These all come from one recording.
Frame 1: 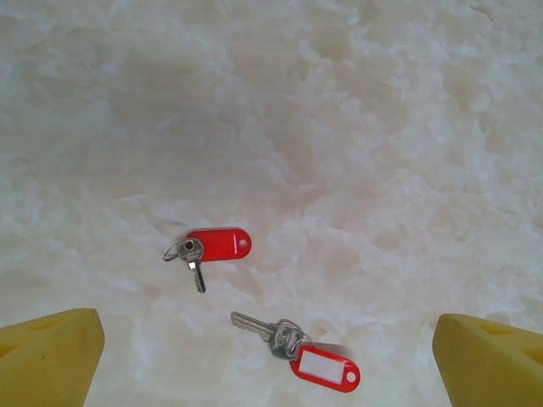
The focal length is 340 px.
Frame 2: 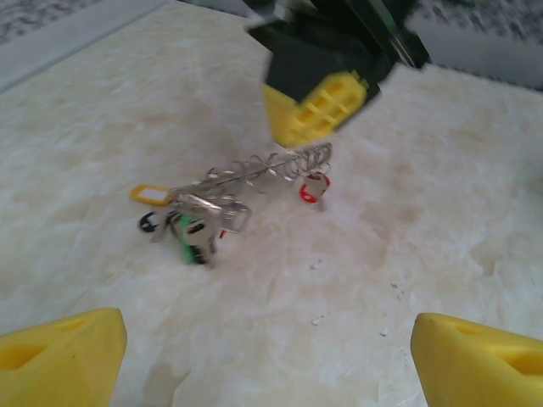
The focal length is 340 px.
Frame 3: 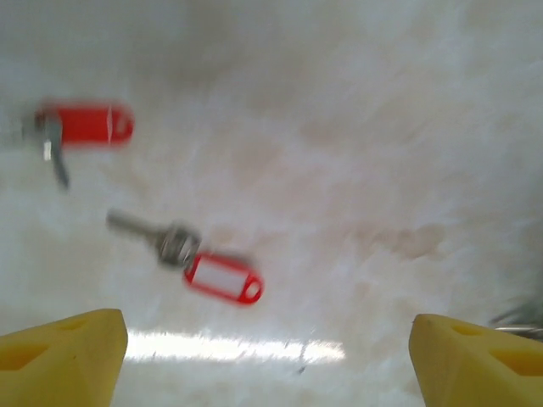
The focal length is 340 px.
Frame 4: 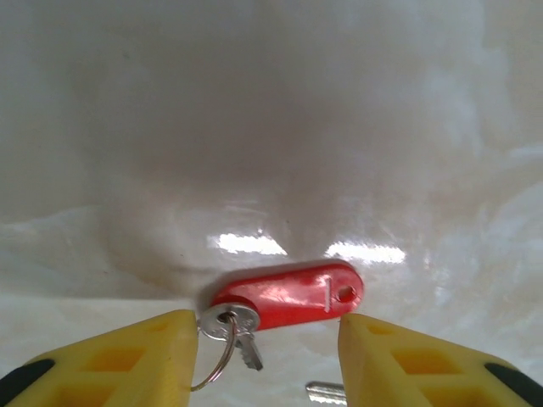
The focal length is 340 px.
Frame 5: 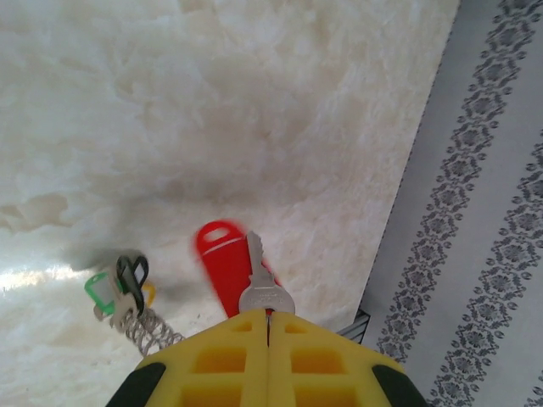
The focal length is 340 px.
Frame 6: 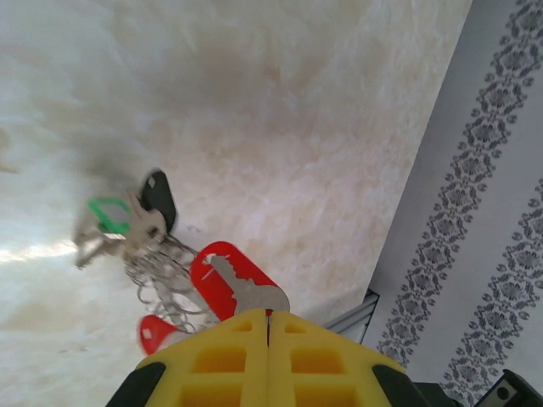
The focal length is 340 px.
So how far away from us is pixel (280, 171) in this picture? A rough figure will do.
Around 34 cm.
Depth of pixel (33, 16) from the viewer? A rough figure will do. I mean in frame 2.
Around 50 cm.
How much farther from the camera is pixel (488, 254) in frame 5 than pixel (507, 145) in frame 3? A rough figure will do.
35 cm.
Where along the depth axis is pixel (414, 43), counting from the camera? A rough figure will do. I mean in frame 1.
Around 31 cm.
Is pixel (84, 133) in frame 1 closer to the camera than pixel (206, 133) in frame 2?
Yes.
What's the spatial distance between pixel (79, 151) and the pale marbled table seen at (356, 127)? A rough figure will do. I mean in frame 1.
Around 22 cm.
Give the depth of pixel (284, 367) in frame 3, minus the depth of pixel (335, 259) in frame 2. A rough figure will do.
-9 cm.
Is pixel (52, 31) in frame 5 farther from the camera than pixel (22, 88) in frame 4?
Yes.
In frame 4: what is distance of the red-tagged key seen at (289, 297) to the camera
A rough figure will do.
Around 10 cm.
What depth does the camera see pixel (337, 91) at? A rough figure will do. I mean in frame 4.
Around 8 cm.
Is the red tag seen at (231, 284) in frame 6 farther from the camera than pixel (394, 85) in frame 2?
No.
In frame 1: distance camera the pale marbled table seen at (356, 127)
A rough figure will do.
Around 28 cm.
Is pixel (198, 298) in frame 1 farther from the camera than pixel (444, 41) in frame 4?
Yes.
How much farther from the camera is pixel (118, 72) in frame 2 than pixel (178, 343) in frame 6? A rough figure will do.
43 cm.
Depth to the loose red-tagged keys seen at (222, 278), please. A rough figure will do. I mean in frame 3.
Around 20 cm.
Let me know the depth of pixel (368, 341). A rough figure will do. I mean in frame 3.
Around 24 cm.
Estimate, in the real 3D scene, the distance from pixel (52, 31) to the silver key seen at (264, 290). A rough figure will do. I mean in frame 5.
Around 21 cm.
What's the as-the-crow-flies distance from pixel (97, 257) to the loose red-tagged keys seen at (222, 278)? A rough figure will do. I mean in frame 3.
Around 7 cm.
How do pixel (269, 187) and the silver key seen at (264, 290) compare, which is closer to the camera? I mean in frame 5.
The silver key seen at (264, 290).
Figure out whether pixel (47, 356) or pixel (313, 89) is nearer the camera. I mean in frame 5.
Pixel (47, 356).
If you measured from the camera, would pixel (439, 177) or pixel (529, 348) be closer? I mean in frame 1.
Pixel (529, 348).
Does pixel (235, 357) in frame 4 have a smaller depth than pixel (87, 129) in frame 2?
Yes.
